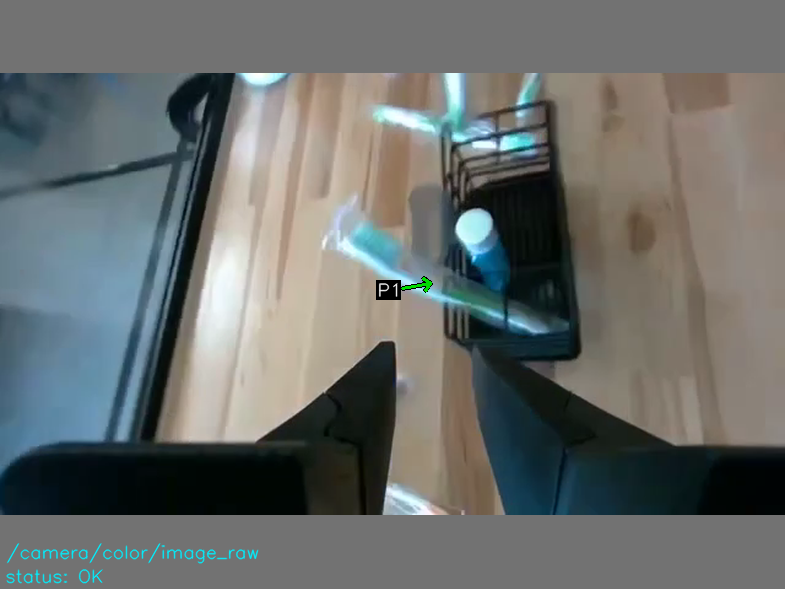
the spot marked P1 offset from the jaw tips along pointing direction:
5 in
